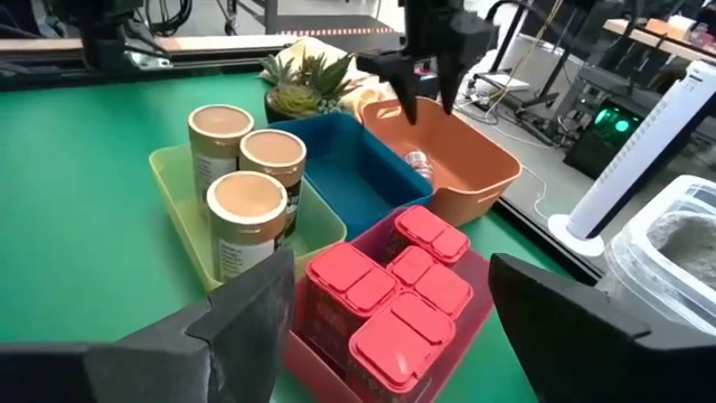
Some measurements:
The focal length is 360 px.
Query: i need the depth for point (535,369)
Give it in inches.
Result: about 3.4 in
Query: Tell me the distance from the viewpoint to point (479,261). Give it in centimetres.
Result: about 34.4 cm
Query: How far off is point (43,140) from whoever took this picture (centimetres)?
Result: about 42.5 cm
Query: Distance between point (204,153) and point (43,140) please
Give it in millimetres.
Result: about 256 mm
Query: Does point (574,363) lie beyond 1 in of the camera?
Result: yes
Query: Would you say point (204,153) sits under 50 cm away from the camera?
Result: yes
